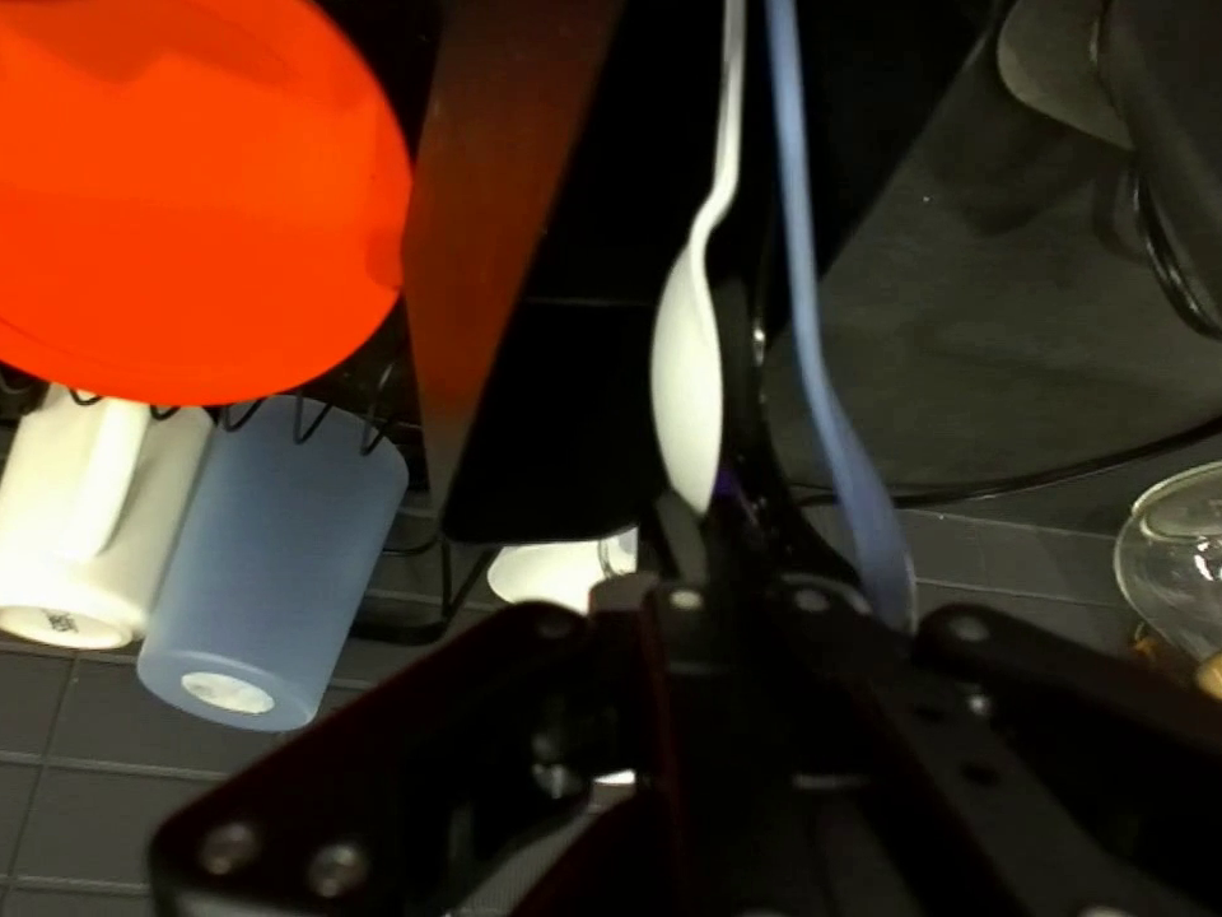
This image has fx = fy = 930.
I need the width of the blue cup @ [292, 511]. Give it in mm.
76

